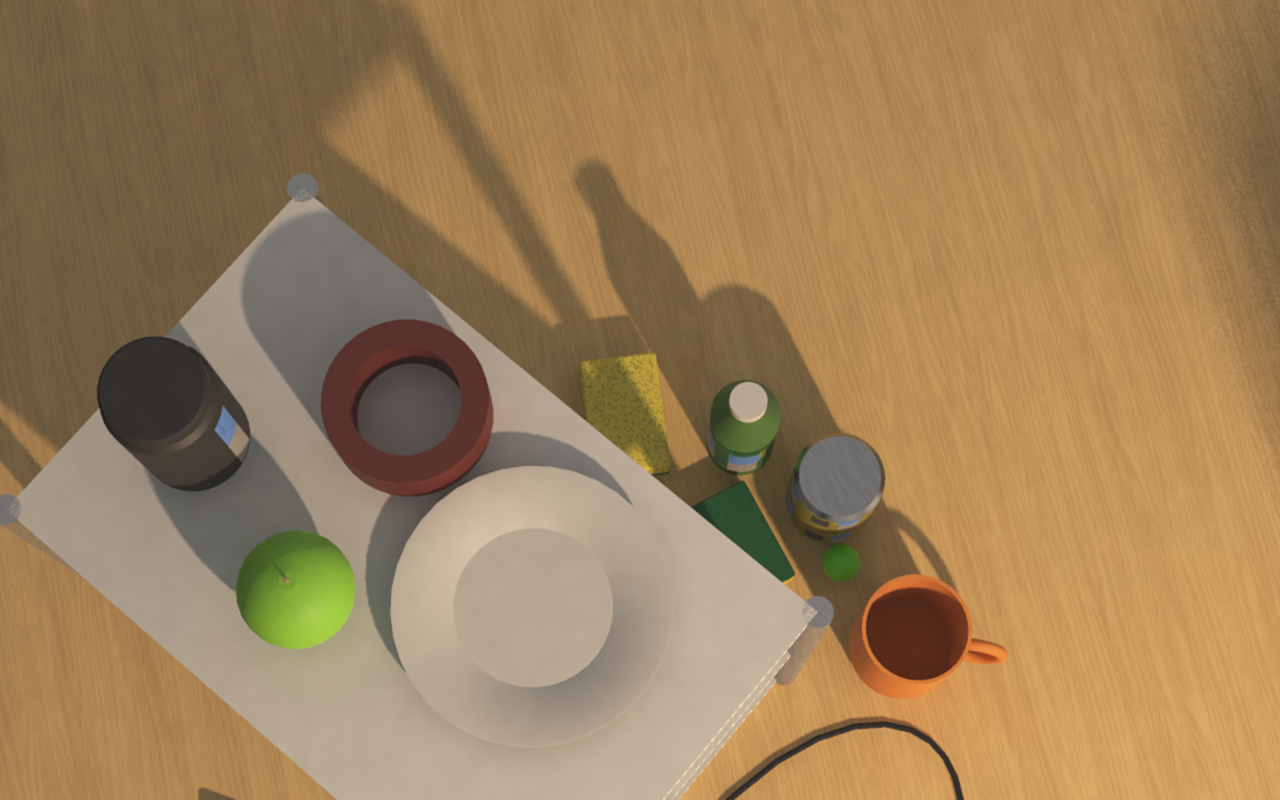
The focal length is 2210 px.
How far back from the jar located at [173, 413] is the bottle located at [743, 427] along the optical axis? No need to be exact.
0.4 m
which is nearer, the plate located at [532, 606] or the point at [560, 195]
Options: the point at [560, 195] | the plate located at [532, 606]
the plate located at [532, 606]
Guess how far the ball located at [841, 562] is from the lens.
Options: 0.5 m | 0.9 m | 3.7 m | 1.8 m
1.8 m
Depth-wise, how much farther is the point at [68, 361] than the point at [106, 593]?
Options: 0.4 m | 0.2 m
0.4 m
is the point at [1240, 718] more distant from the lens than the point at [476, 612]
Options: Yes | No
Yes
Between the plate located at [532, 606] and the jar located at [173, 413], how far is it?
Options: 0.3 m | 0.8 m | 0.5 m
0.3 m
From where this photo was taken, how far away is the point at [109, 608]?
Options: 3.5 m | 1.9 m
1.9 m
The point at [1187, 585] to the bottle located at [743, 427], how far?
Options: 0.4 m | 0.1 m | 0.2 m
0.4 m
